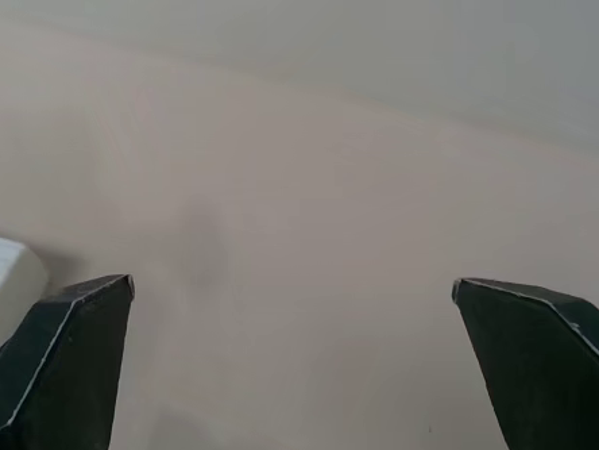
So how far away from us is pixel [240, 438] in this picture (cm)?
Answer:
22.6 cm
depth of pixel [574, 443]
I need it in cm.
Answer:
7.3 cm
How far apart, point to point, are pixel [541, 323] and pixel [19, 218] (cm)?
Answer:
27.9 cm
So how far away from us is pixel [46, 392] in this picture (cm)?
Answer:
6.0 cm
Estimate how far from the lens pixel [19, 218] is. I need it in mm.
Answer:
283 mm
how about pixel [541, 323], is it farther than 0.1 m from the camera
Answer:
No
